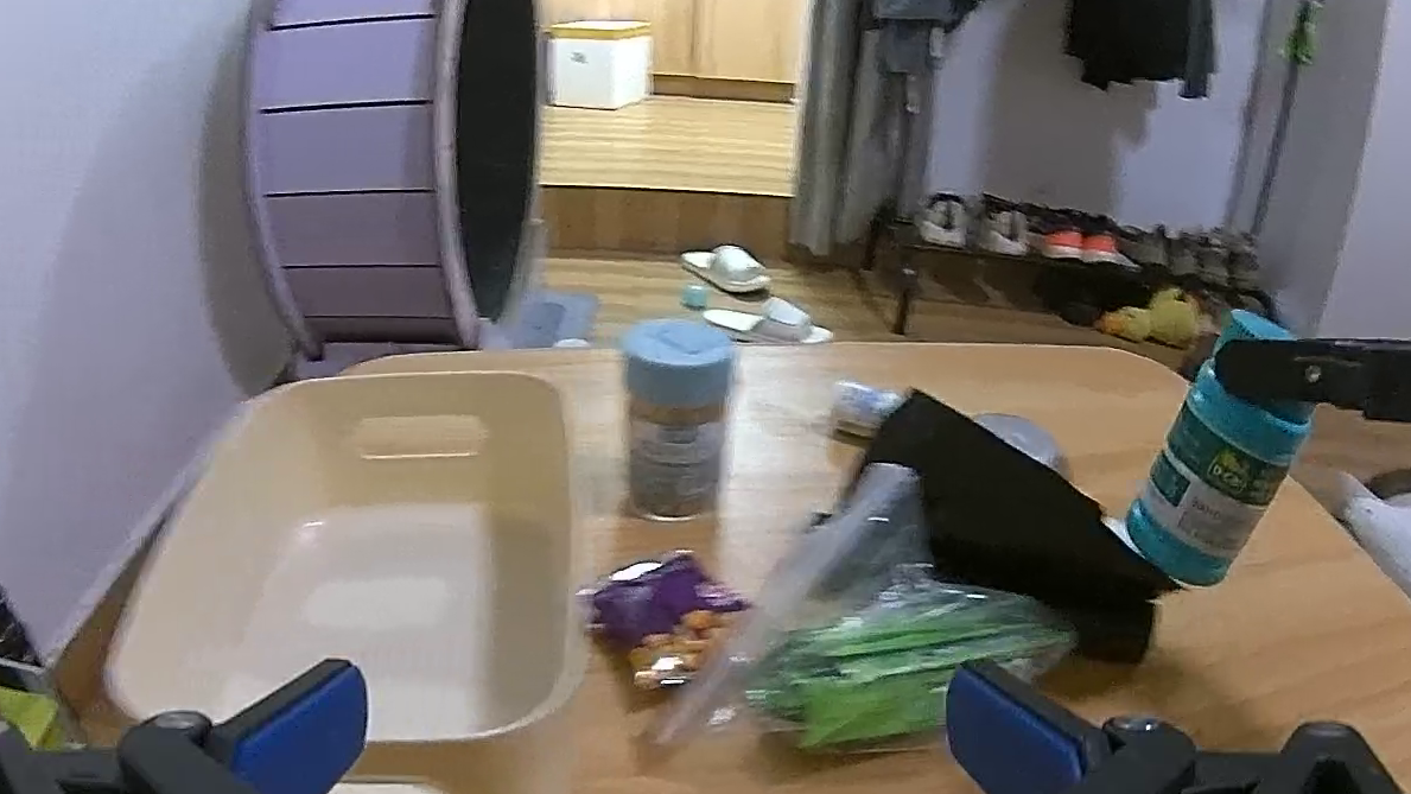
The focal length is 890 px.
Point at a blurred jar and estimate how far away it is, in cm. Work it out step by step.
Location: (678, 424)
Edges: (677, 319), (684, 517)
Span in the image = √((684 - 677)² + (517 - 319)²) = 198 px
Physical span ≈ 8.9 cm
Depth = focal length · physical span / span in the image = 890 · 8.9 / 198 = 40.0 cm
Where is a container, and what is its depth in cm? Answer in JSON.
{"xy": [387, 566], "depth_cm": 36.4}
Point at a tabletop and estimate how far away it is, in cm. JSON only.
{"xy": [1265, 673], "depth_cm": 31.6}
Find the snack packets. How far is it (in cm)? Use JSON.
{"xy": [672, 626], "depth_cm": 32.6}
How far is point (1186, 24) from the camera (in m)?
1.40
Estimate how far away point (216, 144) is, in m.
1.15
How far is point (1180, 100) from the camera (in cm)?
188.2
